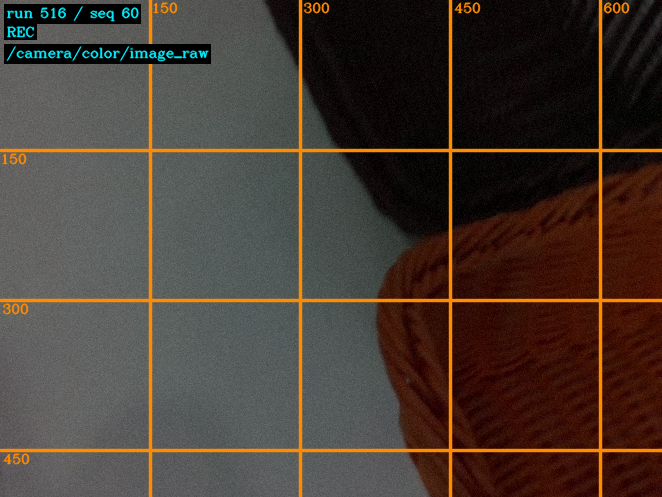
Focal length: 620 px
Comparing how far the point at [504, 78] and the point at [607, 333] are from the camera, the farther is the point at [504, 78].
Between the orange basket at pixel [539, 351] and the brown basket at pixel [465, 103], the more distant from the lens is the brown basket.
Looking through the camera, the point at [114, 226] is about 353 millimetres away.
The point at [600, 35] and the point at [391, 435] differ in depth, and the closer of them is the point at [391, 435].
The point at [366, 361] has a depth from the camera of 318 millimetres.
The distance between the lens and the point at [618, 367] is 293 millimetres.
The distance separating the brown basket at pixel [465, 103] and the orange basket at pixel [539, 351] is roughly 158 millimetres.
